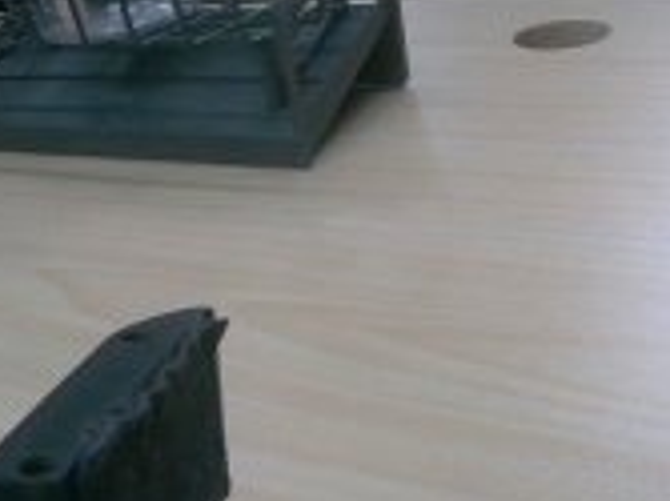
the spot at pixel (66, 166) depth estimate: 40.8cm
deeper of the spot at pixel (523, 166) and the spot at pixel (54, 350): the spot at pixel (523, 166)
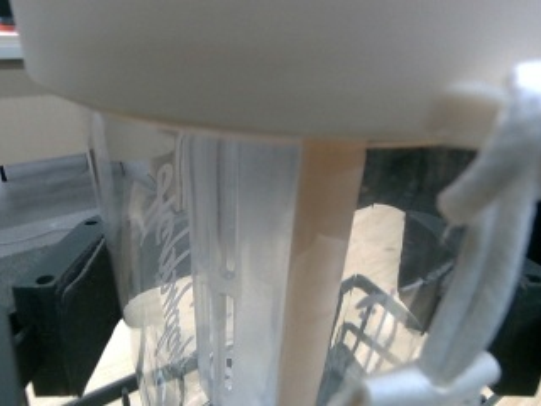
the spot at pixel (533, 318) depth estimate: 7.4cm
deeper of the spot at pixel (22, 197) and the spot at pixel (54, 134): the spot at pixel (22, 197)
